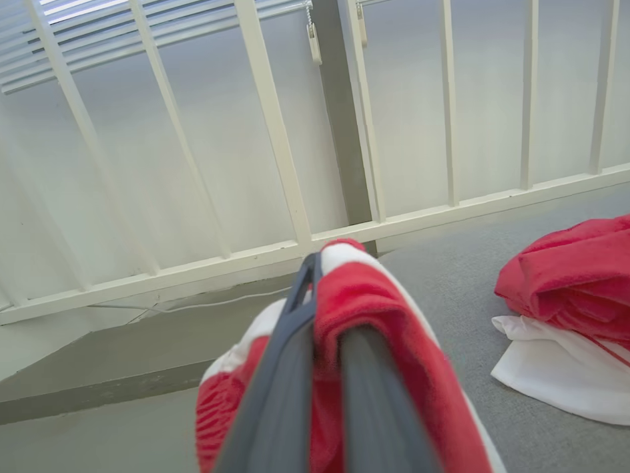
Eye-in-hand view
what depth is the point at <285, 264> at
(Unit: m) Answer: 1.032
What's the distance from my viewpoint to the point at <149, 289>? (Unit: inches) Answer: 32.3
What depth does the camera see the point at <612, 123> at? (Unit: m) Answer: 0.807
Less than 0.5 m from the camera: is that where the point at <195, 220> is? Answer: no
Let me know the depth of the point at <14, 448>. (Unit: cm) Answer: 72.5
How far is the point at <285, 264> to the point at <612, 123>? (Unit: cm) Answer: 96.5
